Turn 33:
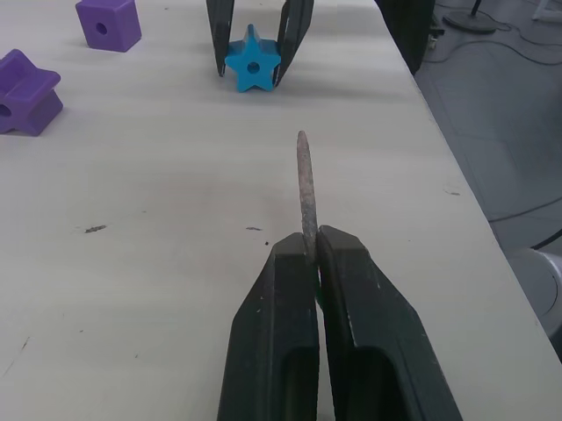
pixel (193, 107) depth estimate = 205 mm.
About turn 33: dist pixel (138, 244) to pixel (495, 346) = 133 mm.
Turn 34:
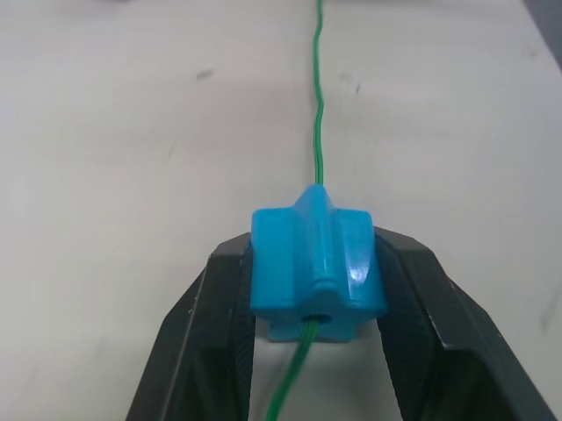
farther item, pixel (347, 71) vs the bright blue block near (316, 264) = Pixel (347, 71).
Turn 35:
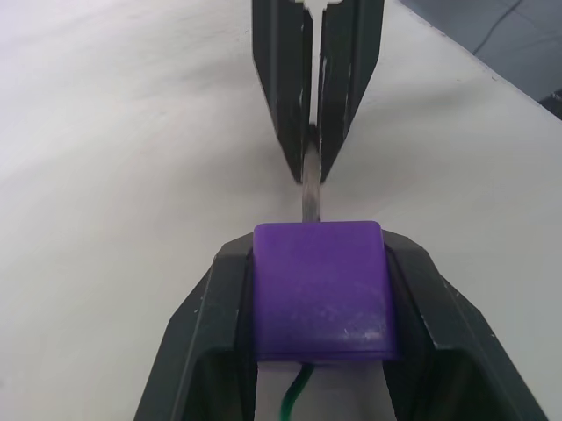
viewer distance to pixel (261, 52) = 92 mm.
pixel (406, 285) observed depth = 67 mm.
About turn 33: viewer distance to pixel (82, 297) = 117 mm.
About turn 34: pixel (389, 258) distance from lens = 78 mm.
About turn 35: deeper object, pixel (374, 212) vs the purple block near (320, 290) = Pixel (374, 212).
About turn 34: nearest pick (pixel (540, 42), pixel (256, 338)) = Pixel (256, 338).
